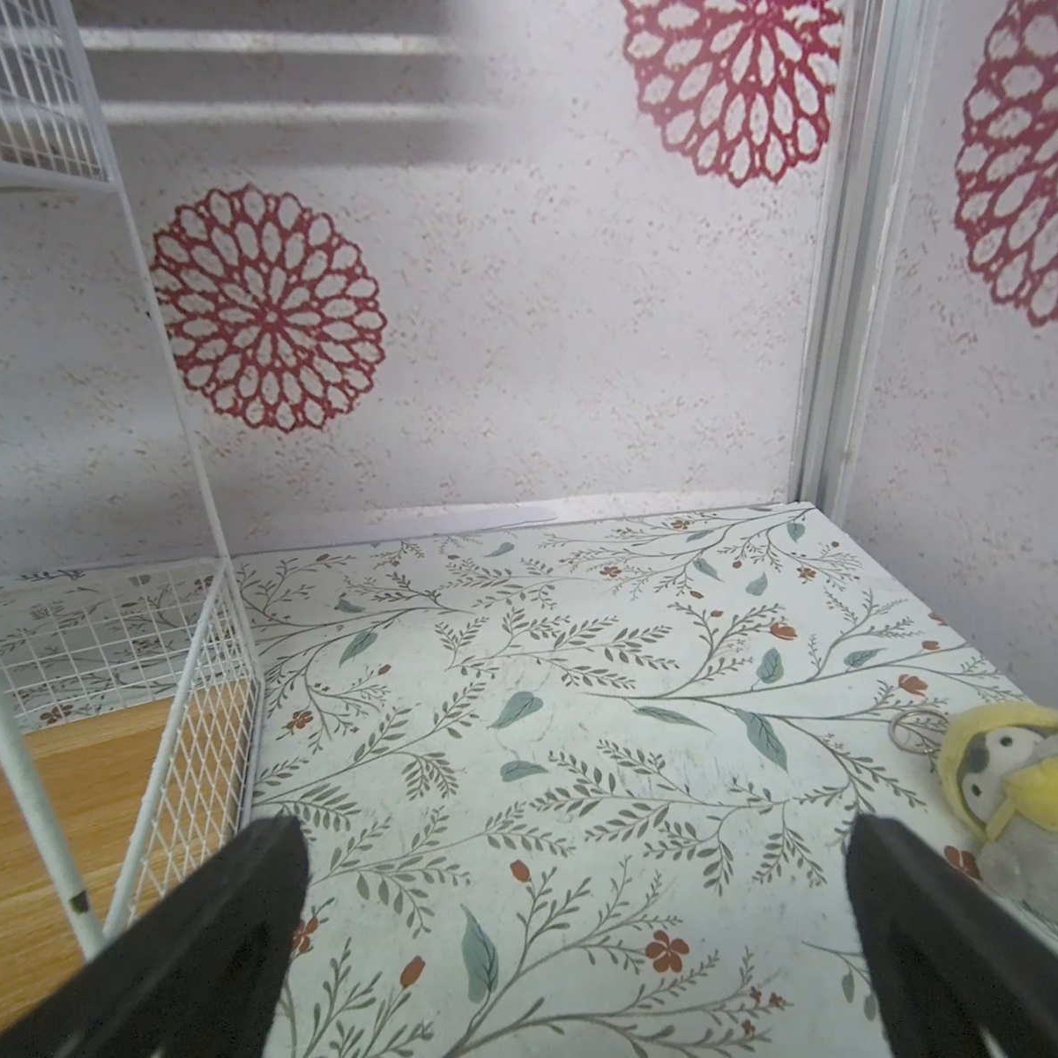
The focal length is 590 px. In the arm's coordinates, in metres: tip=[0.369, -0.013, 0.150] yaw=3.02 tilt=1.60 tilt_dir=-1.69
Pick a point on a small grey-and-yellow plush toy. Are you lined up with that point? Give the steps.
Small grey-and-yellow plush toy: at (1049, 787)
Spot straight below the gripper: below the image
Error right in the image ~ 0.165 m
Error up in the image ~ 0.091 m
Image right, in the arm's axes = (cos(yaw), sin(yaw)) = (cos(3.02), sin(3.02)) = (-0.993, 0.121)
Image up, in the arm's axes = (-sin(yaw), cos(yaw)) = (-0.121, -0.993)
Move = error right * image right + error up * image up = 0.165 * (-0.993, 0.121) + 0.091 * (-0.121, -0.993) = (-0.175, -0.070) m
Target = tip + move = (0.369, -0.013) + (-0.175, -0.070) = (0.194, -0.083) m
Distance to move = sqrt((-0.175)**2 + (-0.070)**2) = 0.188 m
Lined up (within 0.02 m)? 0.188 >= 0.02, so no
